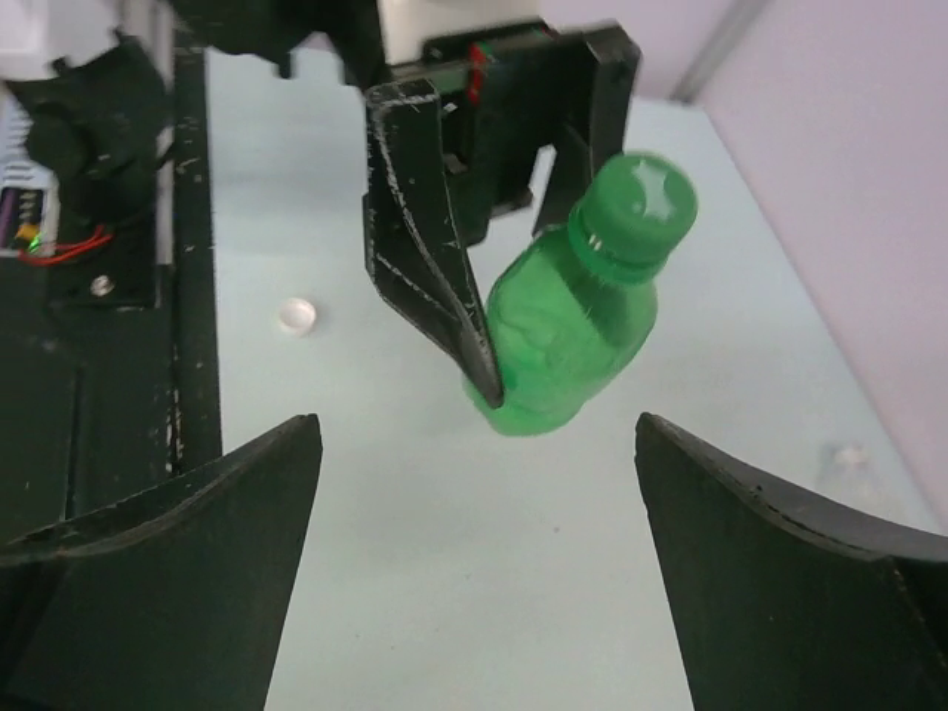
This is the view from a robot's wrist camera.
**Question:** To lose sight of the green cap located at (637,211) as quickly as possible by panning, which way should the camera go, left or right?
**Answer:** left

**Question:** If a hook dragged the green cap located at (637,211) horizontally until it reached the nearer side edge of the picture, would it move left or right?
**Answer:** right

